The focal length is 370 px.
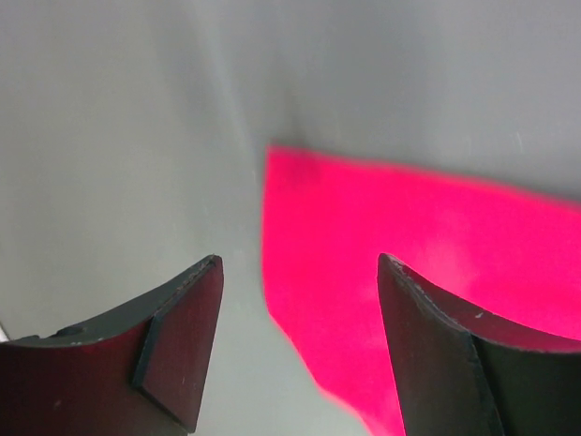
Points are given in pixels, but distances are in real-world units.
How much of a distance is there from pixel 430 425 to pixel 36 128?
0.697 ft

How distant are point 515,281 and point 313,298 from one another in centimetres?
10.4

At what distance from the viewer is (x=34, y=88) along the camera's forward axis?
7.03 inches

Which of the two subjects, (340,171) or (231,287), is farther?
(231,287)

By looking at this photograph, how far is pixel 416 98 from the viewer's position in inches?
6.41

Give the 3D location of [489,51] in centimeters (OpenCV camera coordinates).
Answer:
(8.5, -7.2, 15.4)

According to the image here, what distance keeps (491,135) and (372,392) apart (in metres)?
0.16

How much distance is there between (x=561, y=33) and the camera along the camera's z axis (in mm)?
149

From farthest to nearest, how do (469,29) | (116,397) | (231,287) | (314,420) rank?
1. (314,420)
2. (231,287)
3. (469,29)
4. (116,397)

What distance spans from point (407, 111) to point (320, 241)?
7.6cm

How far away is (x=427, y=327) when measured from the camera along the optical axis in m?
0.09

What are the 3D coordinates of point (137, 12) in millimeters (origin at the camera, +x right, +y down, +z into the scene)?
(-69, -92, 163)

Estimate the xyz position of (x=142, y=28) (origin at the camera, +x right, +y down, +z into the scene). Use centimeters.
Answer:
(-6.7, -8.6, 16.5)

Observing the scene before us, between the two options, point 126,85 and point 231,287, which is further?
point 231,287

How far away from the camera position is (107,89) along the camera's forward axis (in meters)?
0.17

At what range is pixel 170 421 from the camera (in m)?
0.09

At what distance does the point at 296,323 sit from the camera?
206 mm

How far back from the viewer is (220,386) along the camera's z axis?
22.7cm

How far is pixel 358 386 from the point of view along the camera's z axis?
0.707 feet

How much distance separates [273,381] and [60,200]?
0.16 meters

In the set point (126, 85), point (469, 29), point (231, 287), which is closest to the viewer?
point (469, 29)

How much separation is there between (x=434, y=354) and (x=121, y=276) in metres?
0.18

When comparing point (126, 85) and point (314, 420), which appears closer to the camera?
point (126, 85)
